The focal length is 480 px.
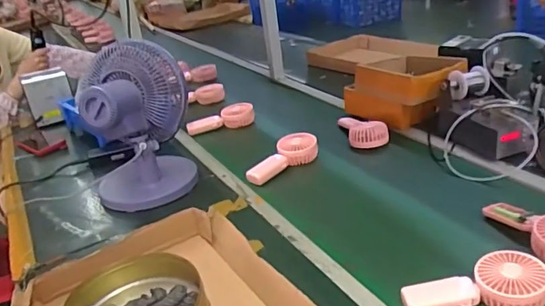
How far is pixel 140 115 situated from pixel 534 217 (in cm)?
71.1

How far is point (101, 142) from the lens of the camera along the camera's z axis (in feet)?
3.906

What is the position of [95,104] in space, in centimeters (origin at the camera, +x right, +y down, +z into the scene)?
(-31.8, -8.7, 87.6)

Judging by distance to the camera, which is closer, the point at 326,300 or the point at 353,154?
the point at 326,300

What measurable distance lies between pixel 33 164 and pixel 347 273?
900mm

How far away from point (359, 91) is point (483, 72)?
28.2 cm

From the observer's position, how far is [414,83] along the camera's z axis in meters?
1.051

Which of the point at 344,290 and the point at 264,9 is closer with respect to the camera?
the point at 344,290

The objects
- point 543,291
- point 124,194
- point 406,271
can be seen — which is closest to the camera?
point 543,291

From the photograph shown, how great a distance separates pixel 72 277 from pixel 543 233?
0.698 metres

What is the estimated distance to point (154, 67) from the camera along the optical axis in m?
0.969

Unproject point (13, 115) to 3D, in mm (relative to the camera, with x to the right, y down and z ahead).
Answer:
(-829, -122, 1570)

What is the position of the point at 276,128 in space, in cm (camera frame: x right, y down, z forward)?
(1.1, -6.4, 126.5)

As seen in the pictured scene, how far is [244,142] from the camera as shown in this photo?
4.030 feet

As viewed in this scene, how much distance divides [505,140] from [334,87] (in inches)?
26.73

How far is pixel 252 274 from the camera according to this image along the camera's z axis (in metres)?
0.695

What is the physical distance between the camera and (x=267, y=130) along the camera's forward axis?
126.5 centimetres

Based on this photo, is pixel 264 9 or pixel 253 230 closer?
pixel 253 230

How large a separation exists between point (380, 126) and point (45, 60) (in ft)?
3.856

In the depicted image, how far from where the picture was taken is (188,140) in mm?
1233

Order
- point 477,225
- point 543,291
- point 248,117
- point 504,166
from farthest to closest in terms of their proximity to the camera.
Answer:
point 248,117 → point 504,166 → point 477,225 → point 543,291

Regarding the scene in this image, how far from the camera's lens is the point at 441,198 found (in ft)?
2.855

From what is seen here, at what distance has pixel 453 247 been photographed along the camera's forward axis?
2.434ft
